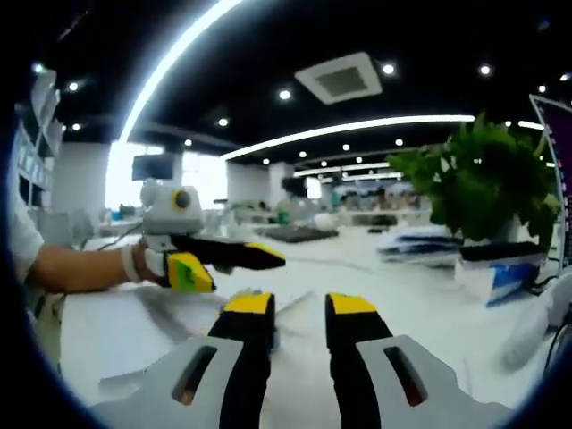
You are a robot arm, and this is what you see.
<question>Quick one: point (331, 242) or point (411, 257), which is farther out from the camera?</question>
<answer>Point (331, 242).</answer>
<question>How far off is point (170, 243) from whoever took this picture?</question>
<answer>162mm.</answer>
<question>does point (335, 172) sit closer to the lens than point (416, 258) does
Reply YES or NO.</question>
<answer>NO.</answer>
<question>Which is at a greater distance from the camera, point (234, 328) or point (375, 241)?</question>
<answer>Point (375, 241).</answer>
